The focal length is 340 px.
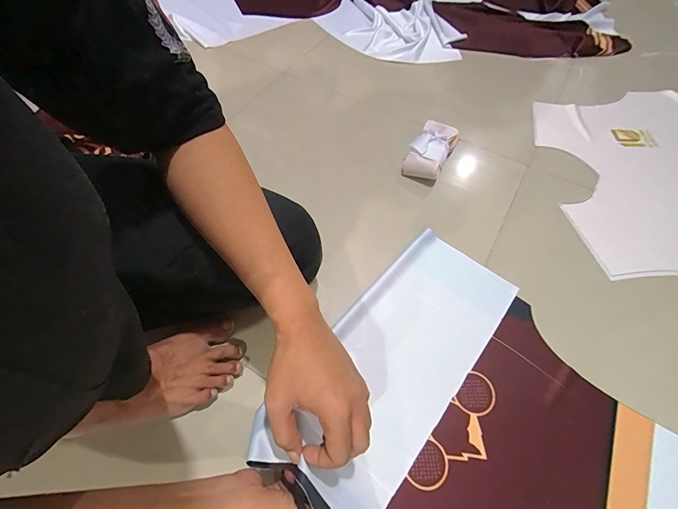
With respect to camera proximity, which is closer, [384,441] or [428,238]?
[384,441]

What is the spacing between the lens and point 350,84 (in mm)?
807

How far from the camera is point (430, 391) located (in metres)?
0.458

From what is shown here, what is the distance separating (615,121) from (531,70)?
0.245 meters

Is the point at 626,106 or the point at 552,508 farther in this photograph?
the point at 626,106

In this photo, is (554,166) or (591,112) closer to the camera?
(554,166)

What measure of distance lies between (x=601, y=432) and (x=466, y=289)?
0.236m

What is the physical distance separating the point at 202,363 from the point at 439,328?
33.4 cm

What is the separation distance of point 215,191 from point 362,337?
0.292m

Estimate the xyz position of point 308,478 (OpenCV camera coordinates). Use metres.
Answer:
(-0.029, 0.213, 0.324)

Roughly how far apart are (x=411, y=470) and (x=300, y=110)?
2.239ft

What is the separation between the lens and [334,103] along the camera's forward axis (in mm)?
761

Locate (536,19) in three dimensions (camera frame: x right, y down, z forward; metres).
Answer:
(0.548, -0.651, 0.948)

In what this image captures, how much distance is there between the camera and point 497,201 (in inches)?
24.39

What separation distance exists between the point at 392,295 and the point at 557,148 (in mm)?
491

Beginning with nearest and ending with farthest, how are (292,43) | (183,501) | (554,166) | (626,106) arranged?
(183,501) → (554,166) → (626,106) → (292,43)

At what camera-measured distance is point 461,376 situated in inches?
18.46

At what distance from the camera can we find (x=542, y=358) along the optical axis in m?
0.474

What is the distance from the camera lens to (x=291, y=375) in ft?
1.057

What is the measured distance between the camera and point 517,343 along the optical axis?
0.488 metres

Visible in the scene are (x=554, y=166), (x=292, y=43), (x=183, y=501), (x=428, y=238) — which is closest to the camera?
(x=183, y=501)

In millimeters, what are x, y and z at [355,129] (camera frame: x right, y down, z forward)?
(35, -262, 718)

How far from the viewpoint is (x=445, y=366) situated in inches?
18.75
